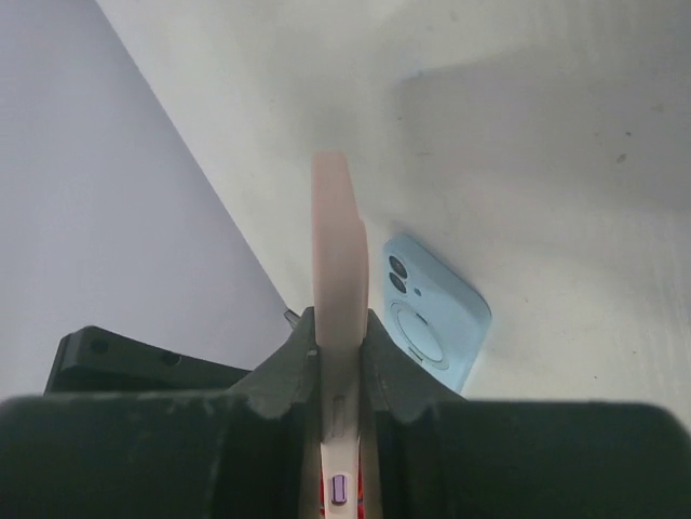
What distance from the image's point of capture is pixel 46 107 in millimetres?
656

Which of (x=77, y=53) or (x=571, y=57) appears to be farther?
(x=77, y=53)

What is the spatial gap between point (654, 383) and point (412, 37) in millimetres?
154

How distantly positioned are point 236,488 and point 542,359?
0.194 m

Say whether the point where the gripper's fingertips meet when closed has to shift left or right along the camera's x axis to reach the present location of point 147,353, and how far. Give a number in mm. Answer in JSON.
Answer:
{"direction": "left", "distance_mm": 99}

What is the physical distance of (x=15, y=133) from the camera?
644 millimetres

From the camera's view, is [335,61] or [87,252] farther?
[87,252]

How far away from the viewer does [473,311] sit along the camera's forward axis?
0.717 feet

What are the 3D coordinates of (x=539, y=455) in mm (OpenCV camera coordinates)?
(14, 14, 31)

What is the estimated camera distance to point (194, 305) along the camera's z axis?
0.808 meters

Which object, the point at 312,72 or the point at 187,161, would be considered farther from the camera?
the point at 187,161

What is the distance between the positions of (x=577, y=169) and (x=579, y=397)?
4.54 inches

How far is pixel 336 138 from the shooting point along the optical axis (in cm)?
24.6

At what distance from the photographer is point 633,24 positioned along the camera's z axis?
0.312 ft

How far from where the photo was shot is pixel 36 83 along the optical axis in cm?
64.6

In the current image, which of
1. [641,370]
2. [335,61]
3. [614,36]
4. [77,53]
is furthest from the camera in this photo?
[77,53]

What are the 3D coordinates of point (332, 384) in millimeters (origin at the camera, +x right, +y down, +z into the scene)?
(-4, 31, 109)

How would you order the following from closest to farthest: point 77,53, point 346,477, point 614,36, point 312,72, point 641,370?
point 614,36
point 346,477
point 641,370
point 312,72
point 77,53

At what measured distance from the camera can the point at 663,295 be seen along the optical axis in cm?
12.9

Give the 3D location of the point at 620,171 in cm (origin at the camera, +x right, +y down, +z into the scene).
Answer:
(7.7, -2.6, 11.7)

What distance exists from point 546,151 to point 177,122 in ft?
2.131

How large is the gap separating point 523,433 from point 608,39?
10.9 cm

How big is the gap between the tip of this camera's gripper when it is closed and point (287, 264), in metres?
0.439

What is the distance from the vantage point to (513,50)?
123mm

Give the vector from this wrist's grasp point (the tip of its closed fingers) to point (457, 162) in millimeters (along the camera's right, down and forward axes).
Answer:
(46, -59, 22)

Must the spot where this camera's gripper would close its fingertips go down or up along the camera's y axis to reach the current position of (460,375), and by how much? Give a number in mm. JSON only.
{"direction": "down", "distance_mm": 56}

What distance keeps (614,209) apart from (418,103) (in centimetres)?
8.4
